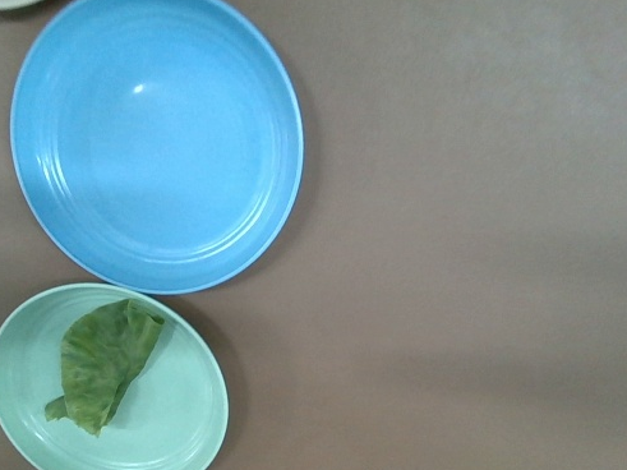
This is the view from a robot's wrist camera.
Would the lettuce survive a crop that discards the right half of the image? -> Yes.
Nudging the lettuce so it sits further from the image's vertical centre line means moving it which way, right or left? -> Left.
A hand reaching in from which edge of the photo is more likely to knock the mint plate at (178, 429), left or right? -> Left.
